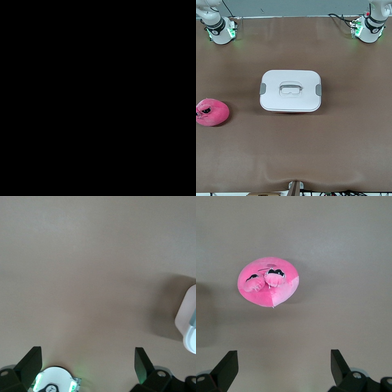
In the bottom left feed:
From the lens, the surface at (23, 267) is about 0.594 m away.
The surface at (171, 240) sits 0.553 m from the camera.
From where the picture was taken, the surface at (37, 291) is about 0.618 m away.
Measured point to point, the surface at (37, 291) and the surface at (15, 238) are 0.206 m apart.
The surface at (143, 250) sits 0.566 m from the camera.
